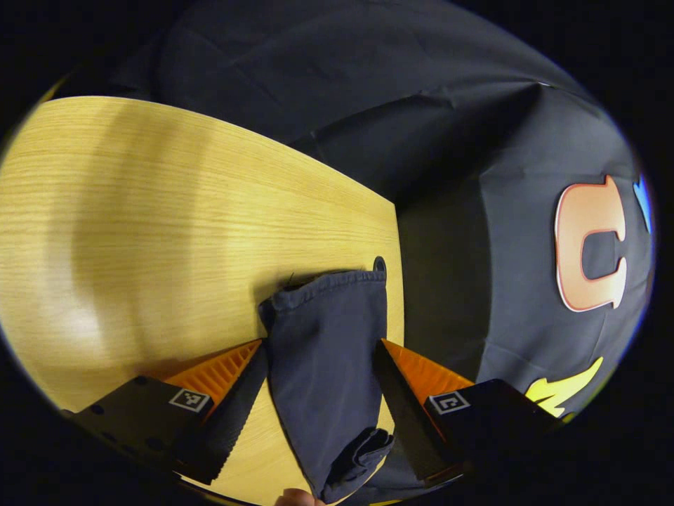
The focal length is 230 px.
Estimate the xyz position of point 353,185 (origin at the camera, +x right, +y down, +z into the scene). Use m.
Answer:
(0.023, -0.106, 0.297)

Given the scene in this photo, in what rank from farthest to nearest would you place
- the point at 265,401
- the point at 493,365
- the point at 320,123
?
the point at 320,123, the point at 493,365, the point at 265,401

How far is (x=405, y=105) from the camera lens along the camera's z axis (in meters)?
0.35

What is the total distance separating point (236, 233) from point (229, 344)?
0.261ft

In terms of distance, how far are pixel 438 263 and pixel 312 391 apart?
0.34m

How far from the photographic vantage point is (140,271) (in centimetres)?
7.7

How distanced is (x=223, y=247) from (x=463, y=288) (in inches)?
14.92

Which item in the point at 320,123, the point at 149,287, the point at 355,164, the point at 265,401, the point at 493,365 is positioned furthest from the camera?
the point at 355,164

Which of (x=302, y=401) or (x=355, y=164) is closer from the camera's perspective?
(x=302, y=401)

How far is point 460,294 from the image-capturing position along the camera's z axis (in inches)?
13.91

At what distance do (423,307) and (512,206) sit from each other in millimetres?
276

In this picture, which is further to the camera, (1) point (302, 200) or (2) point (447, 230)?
(2) point (447, 230)

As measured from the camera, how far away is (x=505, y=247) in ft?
1.00

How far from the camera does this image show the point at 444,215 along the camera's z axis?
382 mm

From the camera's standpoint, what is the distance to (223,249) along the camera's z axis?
0.12 m

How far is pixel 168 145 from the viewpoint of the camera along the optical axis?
0.09 meters

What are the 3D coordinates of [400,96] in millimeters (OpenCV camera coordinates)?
(130, -352, 330)

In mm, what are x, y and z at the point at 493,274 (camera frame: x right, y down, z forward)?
(267, 40, 314)

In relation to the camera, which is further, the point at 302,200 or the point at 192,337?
the point at 302,200

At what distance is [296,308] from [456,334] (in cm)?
34.6

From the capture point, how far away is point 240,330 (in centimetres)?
12.4

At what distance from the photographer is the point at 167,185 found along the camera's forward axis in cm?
9.2

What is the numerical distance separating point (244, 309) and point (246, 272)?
2.7cm
